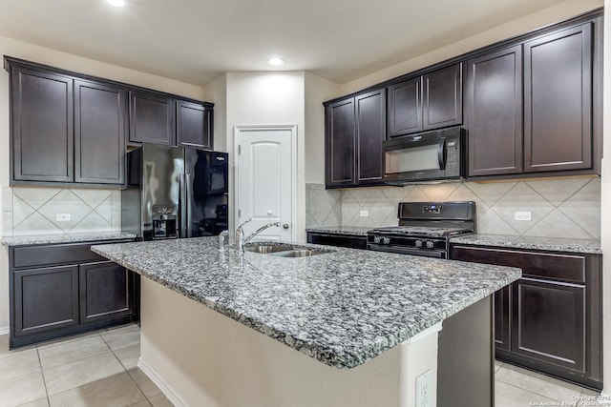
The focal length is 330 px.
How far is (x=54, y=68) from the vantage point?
2955 millimetres

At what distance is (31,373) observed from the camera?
2289mm

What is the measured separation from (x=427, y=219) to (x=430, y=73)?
1364 millimetres

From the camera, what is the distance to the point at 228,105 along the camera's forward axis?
3.81 meters

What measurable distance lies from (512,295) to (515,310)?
10cm

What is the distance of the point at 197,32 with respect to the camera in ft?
9.57

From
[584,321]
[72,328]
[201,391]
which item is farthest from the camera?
[72,328]

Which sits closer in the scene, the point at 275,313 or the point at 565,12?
the point at 275,313

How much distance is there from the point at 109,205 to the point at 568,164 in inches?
160

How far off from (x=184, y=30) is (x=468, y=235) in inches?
116

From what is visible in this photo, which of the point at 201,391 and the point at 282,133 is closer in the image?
the point at 201,391

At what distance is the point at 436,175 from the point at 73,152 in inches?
130

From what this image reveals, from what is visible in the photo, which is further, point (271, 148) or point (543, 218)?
point (271, 148)

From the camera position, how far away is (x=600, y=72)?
212cm

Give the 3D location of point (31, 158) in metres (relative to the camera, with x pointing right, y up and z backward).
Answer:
(-2.35, 0.38, -2.87)

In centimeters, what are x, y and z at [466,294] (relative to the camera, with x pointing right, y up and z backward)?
(46, -26, -97)

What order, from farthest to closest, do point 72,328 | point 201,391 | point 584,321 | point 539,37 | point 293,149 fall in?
point 293,149
point 72,328
point 539,37
point 584,321
point 201,391

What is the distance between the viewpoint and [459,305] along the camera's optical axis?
0.89m

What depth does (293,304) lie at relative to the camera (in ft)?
2.86

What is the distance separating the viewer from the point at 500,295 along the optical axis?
7.67 feet

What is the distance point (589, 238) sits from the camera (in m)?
2.39

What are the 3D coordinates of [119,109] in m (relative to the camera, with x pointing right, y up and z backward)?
(-1.85, 0.94, -3.34)

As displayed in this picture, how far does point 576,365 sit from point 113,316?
3.57m
